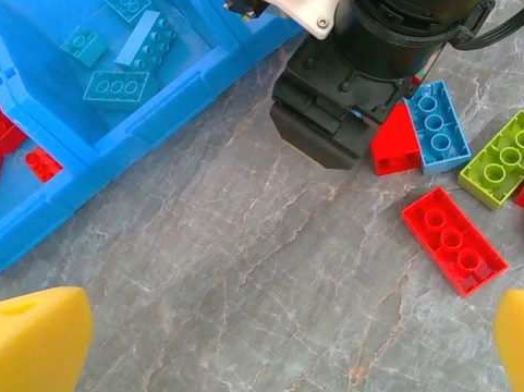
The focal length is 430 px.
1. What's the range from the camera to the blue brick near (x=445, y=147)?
30.1 cm
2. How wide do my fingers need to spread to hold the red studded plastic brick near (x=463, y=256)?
3.4 cm
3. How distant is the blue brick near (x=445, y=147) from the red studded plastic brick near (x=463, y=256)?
7.7 cm
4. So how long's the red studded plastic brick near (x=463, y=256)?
6.3 cm
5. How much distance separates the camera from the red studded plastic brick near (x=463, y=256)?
26.6 cm
